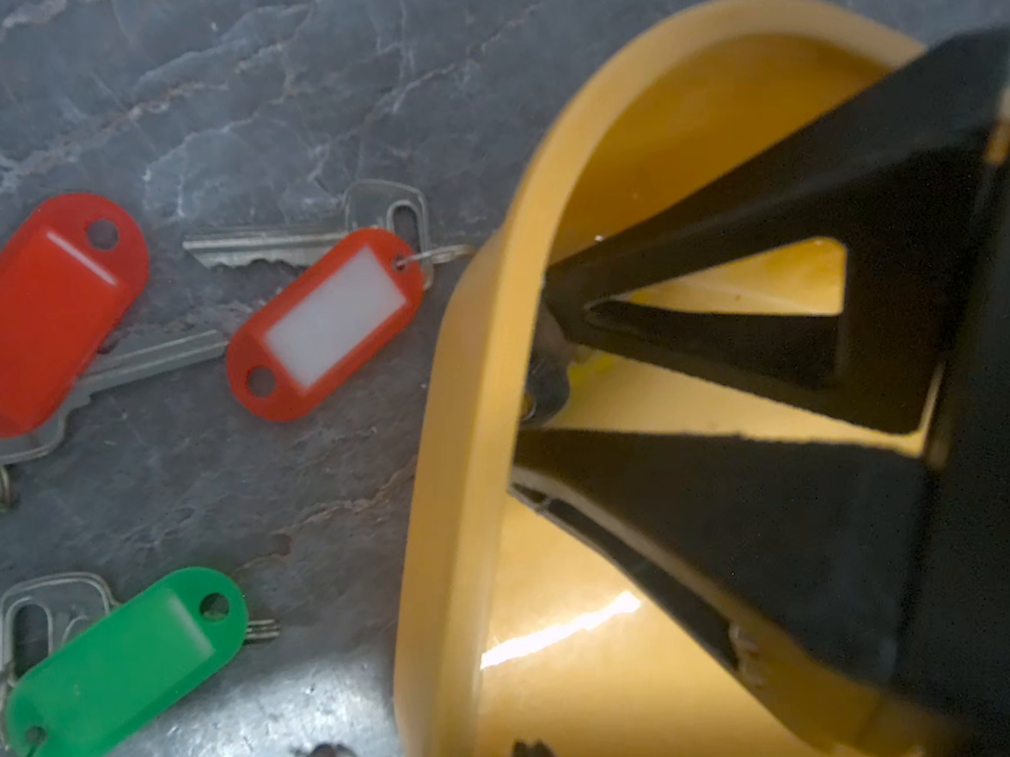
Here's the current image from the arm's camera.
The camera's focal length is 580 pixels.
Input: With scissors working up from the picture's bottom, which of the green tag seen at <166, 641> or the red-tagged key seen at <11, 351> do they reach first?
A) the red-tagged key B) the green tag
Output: B)
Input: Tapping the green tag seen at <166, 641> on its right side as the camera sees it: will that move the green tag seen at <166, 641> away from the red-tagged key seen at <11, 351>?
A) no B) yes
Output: A)
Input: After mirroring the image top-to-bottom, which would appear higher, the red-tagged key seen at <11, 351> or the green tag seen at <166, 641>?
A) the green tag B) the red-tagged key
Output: A)
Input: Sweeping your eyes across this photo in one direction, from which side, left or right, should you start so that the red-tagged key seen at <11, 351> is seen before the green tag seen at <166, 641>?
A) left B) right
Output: A)
